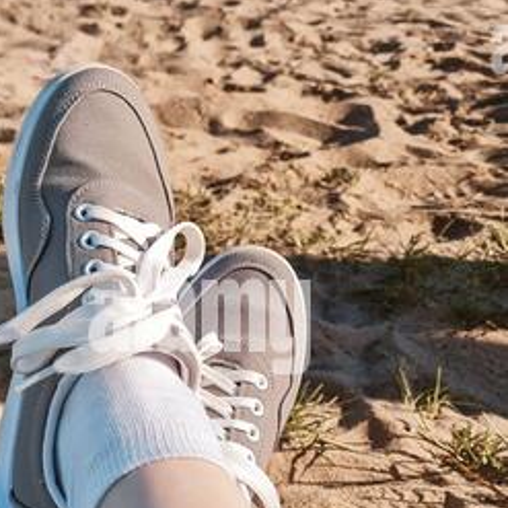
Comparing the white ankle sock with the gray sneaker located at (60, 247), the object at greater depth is the gray sneaker.
